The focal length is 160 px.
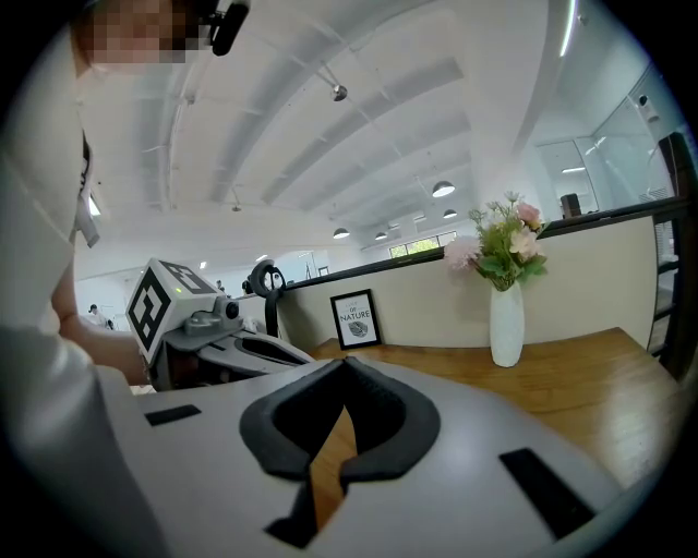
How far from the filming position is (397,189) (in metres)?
4.467

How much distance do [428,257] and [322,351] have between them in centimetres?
50.6

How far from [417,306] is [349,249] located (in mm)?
5295

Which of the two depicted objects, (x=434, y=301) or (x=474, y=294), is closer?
(x=474, y=294)

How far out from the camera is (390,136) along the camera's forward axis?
272.6cm

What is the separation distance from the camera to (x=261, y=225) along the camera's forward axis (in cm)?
423.7

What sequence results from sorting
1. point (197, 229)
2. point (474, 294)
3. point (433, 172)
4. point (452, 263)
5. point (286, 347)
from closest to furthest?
1. point (286, 347)
2. point (452, 263)
3. point (474, 294)
4. point (197, 229)
5. point (433, 172)

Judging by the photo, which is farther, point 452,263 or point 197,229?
point 197,229

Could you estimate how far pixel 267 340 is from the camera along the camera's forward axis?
0.152 m

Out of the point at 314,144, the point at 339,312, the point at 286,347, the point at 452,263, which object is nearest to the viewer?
the point at 286,347

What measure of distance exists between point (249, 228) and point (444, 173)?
18.488 feet

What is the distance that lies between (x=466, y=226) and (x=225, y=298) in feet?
19.731

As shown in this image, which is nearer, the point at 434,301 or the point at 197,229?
the point at 434,301

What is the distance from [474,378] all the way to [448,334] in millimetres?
165

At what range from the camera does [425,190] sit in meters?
4.382

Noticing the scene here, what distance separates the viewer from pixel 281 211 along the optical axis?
4.632m

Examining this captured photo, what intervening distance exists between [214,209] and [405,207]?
5.631 m

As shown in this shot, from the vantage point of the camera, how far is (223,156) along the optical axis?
2069 mm

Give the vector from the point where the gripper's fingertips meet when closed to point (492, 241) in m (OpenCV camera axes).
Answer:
(0.254, -0.112, 0.118)

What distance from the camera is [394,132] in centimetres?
262.0

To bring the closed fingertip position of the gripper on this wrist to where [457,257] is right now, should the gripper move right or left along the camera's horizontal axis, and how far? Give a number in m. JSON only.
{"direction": "right", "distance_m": 0.197}

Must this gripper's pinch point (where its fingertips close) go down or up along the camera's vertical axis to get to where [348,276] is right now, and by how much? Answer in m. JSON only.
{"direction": "up", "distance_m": 0.052}

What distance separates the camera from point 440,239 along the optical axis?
493.4 centimetres

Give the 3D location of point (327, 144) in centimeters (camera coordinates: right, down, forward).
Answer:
(-40.1, -267.3, 280.9)

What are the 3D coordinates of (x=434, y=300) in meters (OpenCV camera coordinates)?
(0.254, 0.071, 0.446)

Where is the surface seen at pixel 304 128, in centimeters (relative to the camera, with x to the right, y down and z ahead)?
(-75.0, -260.6, 227.0)

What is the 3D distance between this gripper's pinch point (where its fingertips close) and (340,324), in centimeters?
49.9
